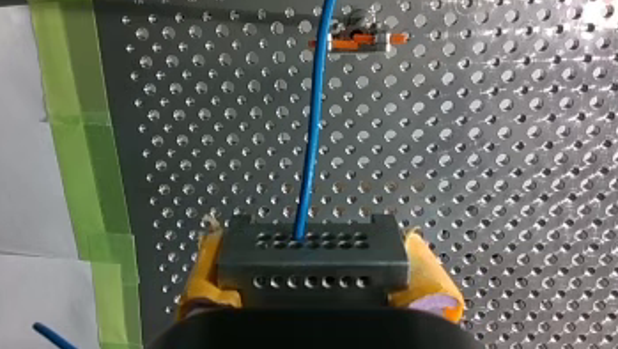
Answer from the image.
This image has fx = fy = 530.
Prompt: Is the surface at (85, 316) in front of the surface at (209, 144), as seen from the camera? Write 1 for yes and 0 for no.
Response: 0

Prompt: between the surface at (114, 199) and the surface at (383, 25) which is further from camera
Response: surface at (114, 199)

Prompt: Estimate the real-world distance between the surface at (447, 238) and the surface at (209, 144). (in centimetres) A rough figure will do. Digits only.
Response: 20

Prompt: Measure how far the surface at (114, 199) and the surface at (222, 4) are from each other. (in centimetres) A rough figure will do. Digits only.
Response: 18

Prompt: How far back from the lens is the surface at (222, 4)? (in centimetres) A rough figure will do. Digits only.
Response: 38

Prompt: What's the spatial distance between the surface at (85, 316) and the surface at (54, 178)? (in centimetres) A rough figure will do. Digits only.
Response: 13

